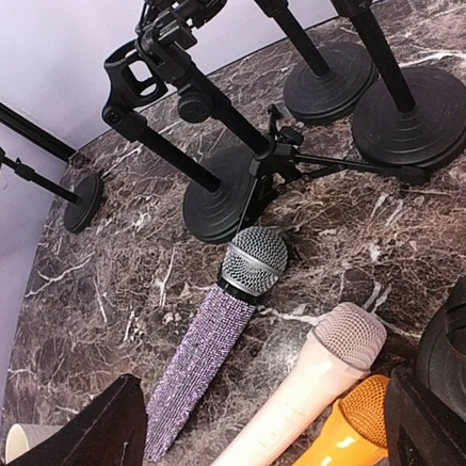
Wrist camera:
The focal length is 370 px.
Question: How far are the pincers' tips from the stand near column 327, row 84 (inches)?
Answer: 12.6in

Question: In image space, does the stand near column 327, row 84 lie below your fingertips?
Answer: no

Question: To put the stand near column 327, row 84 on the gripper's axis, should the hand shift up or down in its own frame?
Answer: up

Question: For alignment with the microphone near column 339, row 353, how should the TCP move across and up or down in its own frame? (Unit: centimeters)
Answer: right: 4.5cm / down: 7.9cm

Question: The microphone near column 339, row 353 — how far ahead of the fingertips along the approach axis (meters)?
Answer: 0.087m

